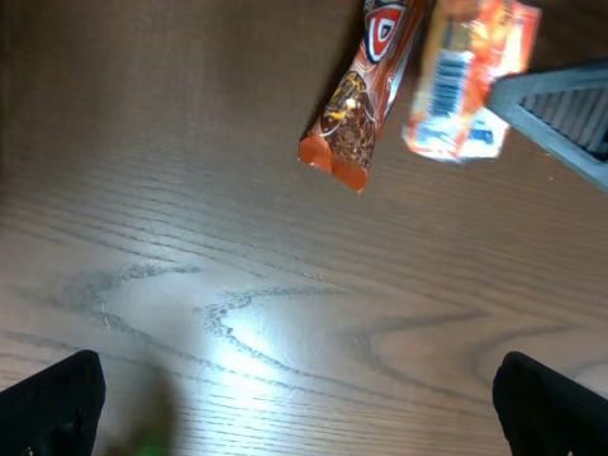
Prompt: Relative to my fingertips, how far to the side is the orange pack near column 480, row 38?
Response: 4.1 inches right.

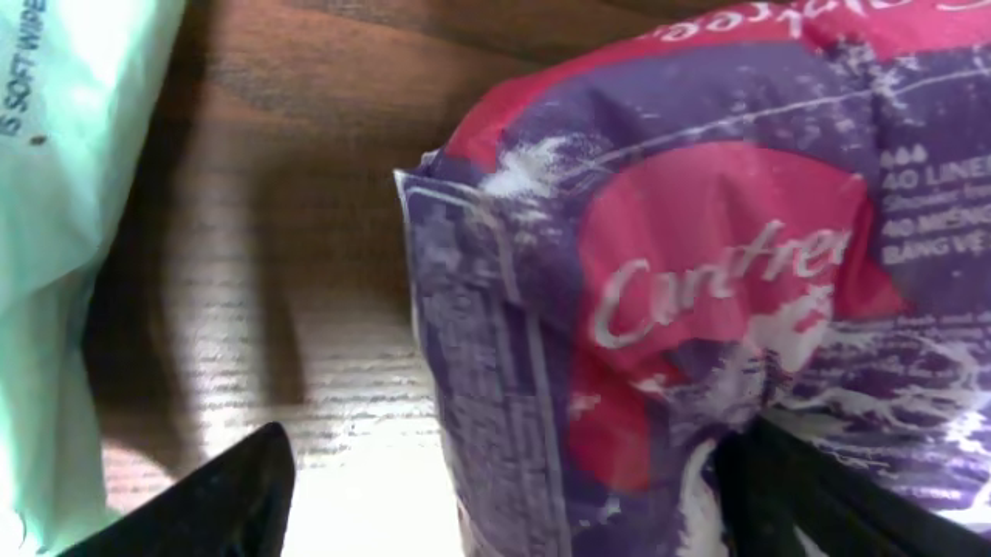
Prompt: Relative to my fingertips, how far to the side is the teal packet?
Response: 2.3 inches left.

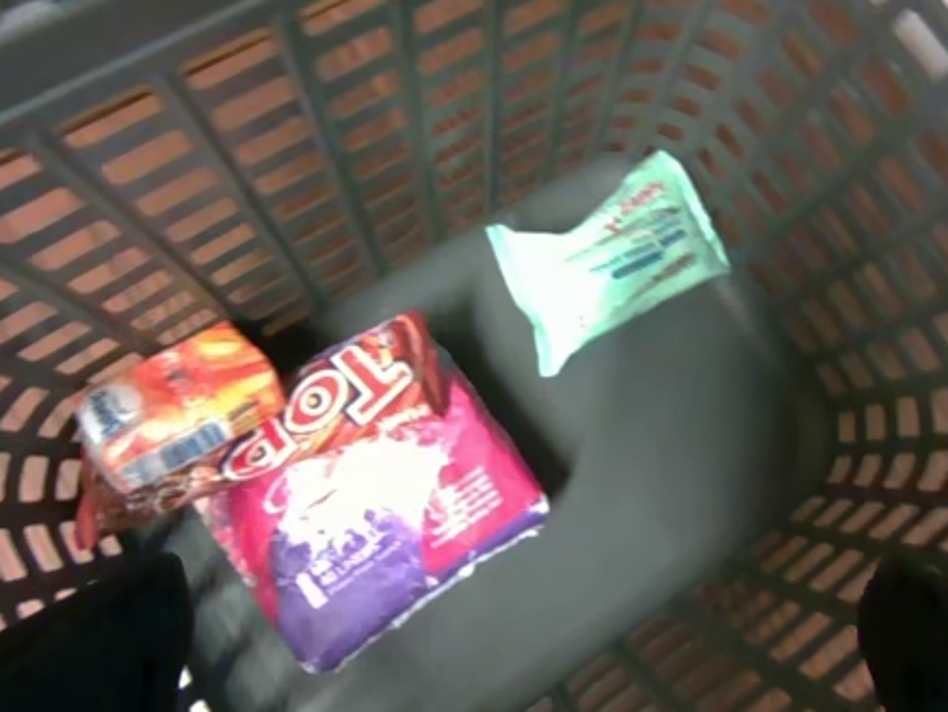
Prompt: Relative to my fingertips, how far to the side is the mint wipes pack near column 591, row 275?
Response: 1.4 inches right.

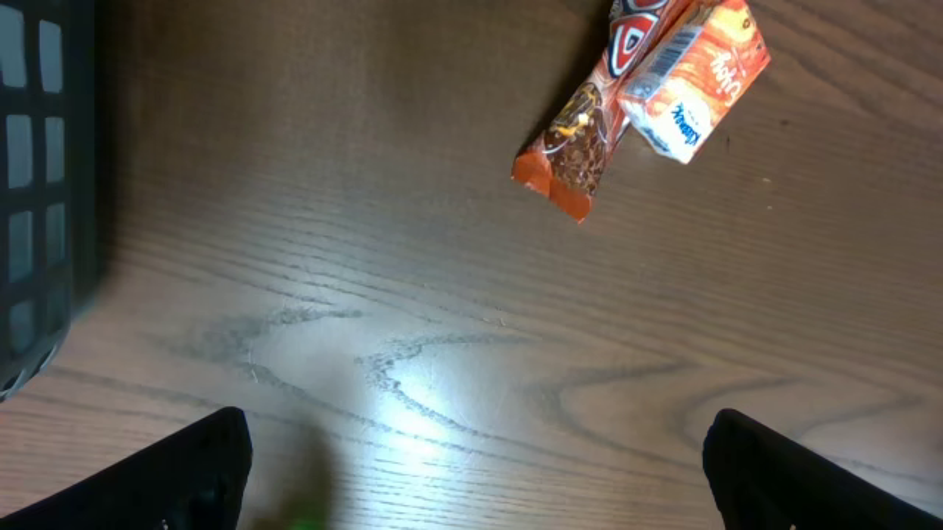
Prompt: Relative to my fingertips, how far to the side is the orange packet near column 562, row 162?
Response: 1.8 inches right.

